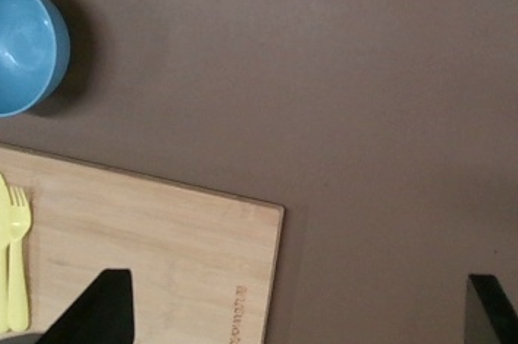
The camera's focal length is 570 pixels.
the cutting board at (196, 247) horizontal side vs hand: left
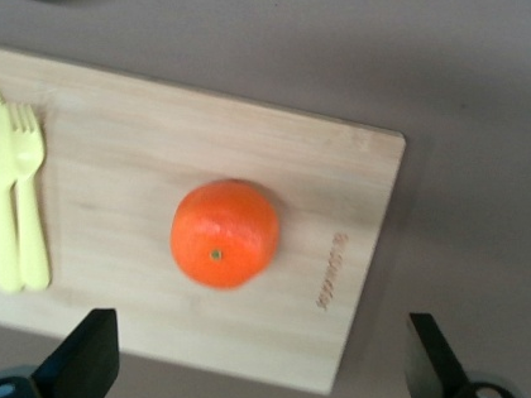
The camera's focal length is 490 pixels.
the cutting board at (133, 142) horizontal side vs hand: left
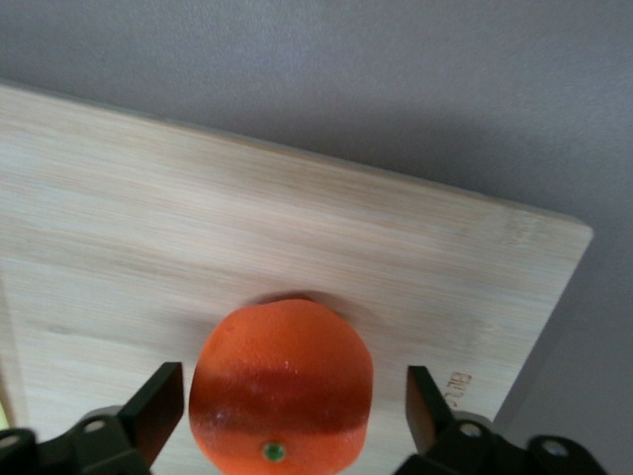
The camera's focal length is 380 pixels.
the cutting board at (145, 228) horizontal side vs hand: left
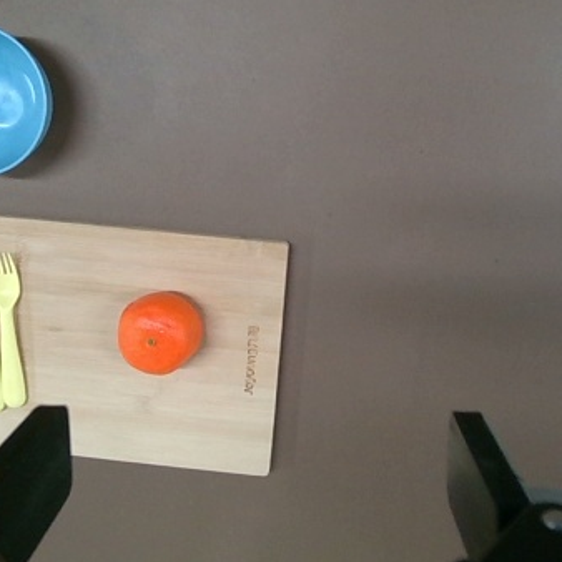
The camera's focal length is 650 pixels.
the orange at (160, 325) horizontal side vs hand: left
